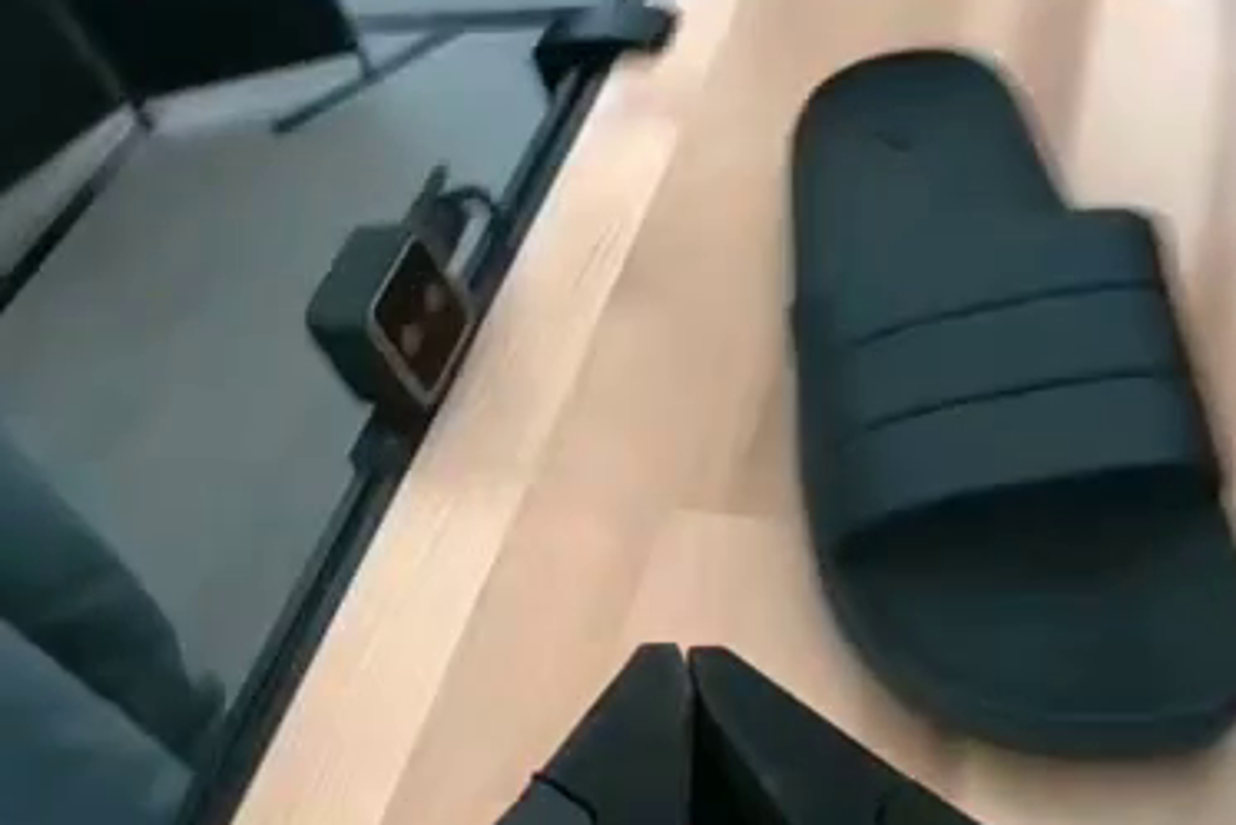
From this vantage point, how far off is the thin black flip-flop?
9.7 in
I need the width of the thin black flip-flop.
3.6 in
